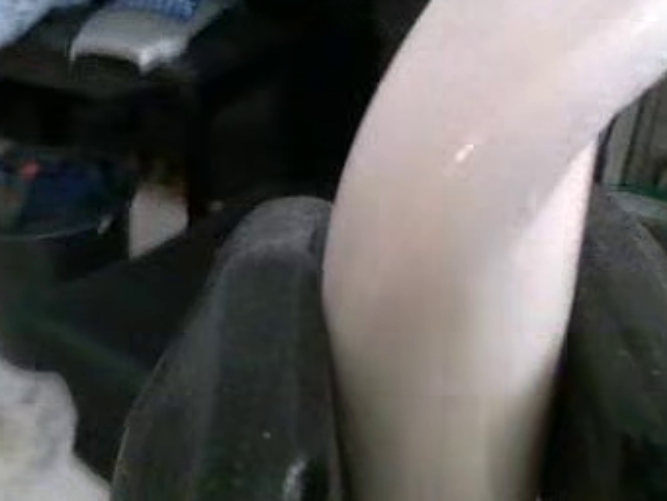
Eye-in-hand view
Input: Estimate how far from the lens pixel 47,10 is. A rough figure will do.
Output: The camera is 48 inches from pixel 47,10.
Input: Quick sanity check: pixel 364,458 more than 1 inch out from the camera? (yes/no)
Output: yes
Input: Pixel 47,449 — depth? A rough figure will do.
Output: Approximately 43 inches.
